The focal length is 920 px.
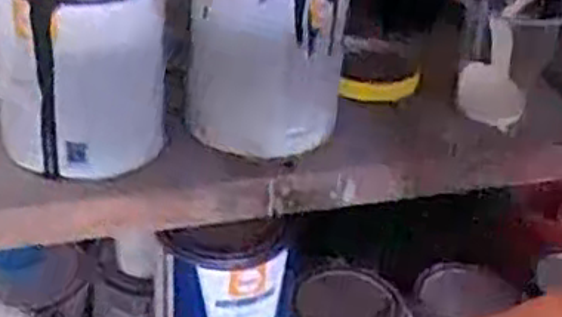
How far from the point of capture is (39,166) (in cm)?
58.8

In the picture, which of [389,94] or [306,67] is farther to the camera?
[389,94]

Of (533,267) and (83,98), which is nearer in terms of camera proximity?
(83,98)

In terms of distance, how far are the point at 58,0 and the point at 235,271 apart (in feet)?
0.796

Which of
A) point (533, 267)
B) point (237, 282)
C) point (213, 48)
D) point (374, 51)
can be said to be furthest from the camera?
point (533, 267)

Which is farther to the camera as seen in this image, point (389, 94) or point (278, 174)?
point (389, 94)

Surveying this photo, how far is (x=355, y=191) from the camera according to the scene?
0.634 m

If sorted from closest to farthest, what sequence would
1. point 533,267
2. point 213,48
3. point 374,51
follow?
point 213,48 → point 374,51 → point 533,267

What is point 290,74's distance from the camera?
0.597m

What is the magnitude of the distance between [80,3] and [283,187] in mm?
184

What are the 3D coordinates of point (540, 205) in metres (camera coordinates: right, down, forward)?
(0.245, 0.044, 0.871)

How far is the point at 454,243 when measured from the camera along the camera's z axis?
0.864m

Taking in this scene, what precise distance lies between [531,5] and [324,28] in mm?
196

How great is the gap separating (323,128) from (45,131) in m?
0.180

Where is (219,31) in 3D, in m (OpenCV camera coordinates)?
(-0.038, -0.079, 0.578)

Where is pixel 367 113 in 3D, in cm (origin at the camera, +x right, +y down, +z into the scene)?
(6.4, -3.3, 68.0)

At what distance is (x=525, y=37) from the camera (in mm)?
718

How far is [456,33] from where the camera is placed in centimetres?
74.6

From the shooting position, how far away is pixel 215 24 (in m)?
0.574

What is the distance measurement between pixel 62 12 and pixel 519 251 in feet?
1.781

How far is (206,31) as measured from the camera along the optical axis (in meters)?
0.579

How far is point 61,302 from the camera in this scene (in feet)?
2.565

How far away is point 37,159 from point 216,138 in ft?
0.388
